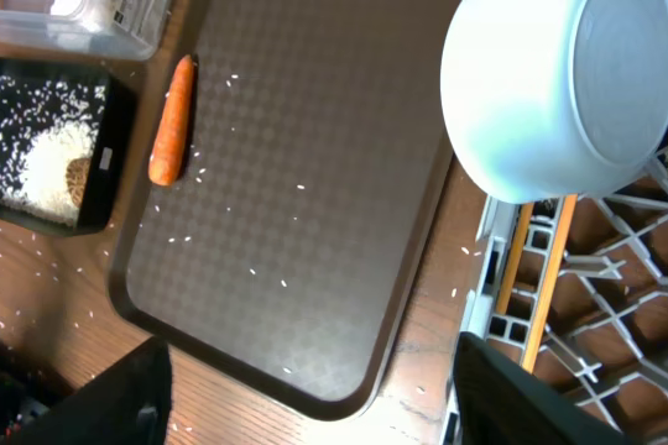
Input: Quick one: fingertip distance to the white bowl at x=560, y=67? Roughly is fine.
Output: ~6 inches
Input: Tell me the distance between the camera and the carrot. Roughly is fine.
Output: ~16 inches
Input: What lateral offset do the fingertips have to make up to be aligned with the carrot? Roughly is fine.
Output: left 6 inches
